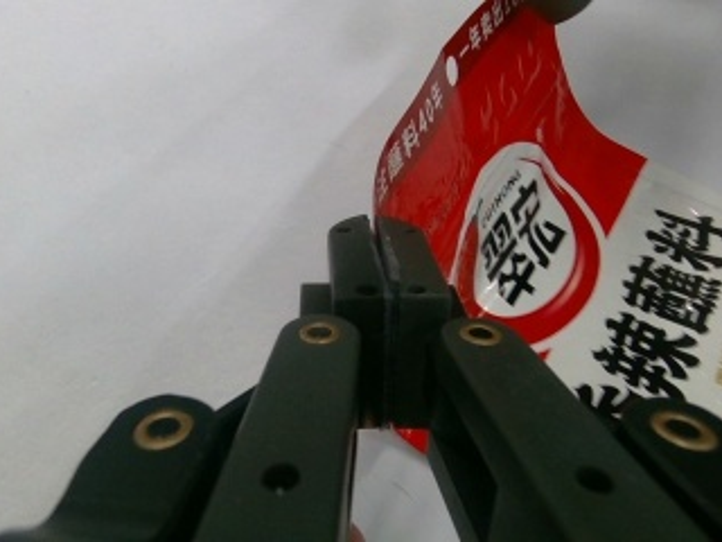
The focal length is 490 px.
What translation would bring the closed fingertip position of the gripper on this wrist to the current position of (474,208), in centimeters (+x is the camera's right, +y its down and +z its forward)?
(3.8, -1.6, 5.9)

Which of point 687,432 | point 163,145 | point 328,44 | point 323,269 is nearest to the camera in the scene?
point 687,432

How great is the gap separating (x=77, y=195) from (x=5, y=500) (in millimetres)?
106

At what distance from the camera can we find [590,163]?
0.646ft

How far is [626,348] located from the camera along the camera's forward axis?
15.4 cm

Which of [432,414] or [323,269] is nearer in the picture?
[432,414]

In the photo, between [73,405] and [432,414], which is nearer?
[432,414]

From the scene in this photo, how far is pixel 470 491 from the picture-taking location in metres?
0.073

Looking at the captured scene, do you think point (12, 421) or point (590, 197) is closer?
point (12, 421)

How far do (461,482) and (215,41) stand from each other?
23.9 cm

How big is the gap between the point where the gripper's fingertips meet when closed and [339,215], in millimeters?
79

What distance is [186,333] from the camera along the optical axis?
0.152m

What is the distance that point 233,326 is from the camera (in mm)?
155

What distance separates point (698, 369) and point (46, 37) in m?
0.305

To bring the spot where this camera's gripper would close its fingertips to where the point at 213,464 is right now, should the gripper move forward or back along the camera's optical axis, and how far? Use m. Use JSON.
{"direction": "back", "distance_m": 0.049}

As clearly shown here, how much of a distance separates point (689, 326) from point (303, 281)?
0.124 meters

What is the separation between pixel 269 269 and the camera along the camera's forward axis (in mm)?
168

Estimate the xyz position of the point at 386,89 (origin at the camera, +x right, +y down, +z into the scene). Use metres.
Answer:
(0.012, -0.085, 0.231)

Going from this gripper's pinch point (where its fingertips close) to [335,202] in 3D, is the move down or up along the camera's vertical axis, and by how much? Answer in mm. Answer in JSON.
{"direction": "up", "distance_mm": 22}

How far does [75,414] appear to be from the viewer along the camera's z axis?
0.440 feet

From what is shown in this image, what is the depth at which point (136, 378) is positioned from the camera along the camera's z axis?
0.465ft

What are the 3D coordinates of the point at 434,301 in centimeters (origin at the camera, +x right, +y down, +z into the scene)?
(1.2, 0.5, 8.5)

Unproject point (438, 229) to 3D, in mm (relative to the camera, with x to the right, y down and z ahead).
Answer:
(24, -13, 154)

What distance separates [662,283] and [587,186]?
0.147ft

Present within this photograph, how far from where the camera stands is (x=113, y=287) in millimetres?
158

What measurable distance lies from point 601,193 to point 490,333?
0.135 metres

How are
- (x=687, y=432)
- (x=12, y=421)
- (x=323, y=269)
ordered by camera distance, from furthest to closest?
(x=323, y=269) → (x=12, y=421) → (x=687, y=432)
